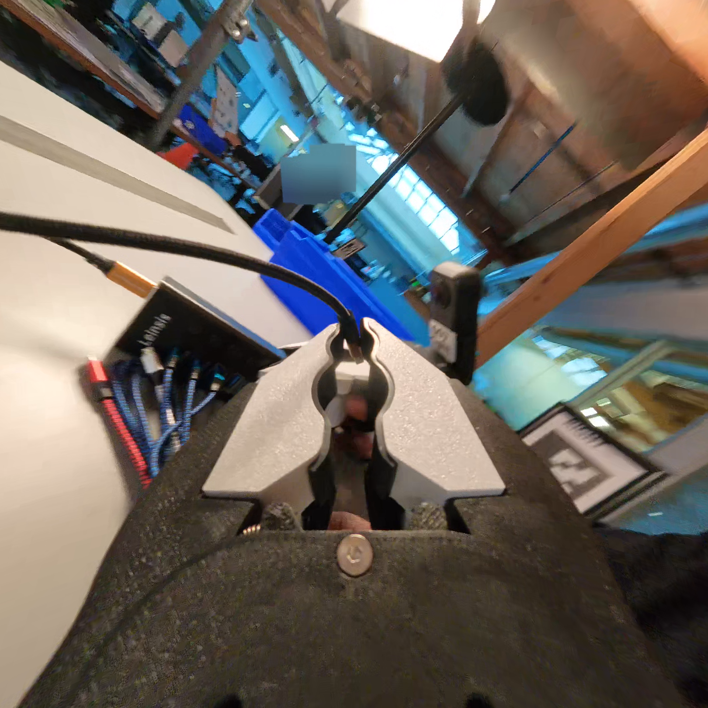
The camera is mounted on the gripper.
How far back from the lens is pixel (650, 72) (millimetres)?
About 1603 millimetres from the camera.
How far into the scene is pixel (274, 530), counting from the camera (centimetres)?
Roughly 6 centimetres.
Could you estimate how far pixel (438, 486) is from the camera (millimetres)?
65 millimetres.
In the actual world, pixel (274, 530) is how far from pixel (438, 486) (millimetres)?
That's roughly 35 millimetres.
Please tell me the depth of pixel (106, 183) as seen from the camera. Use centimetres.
32 centimetres or so.
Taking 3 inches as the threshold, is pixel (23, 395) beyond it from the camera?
yep
